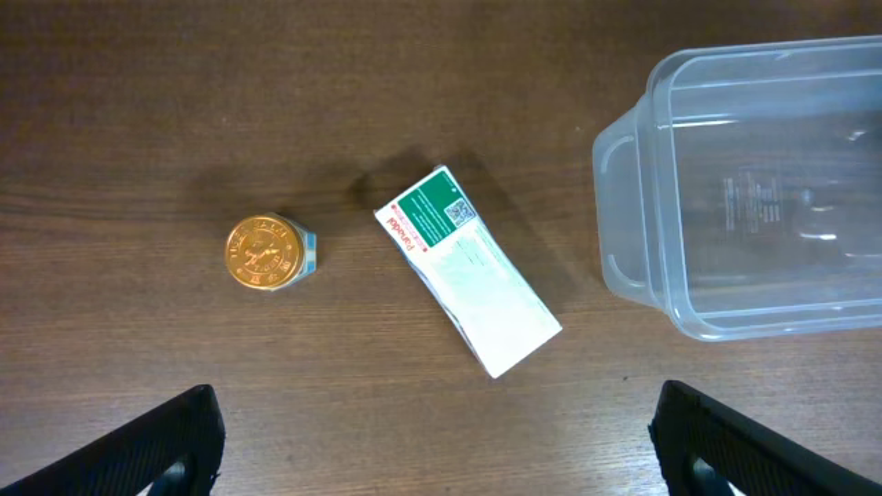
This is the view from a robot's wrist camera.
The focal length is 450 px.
The gap from the gripper tips to the small gold-lidded jar at pixel (270,243) is around 16.8 centimeters.
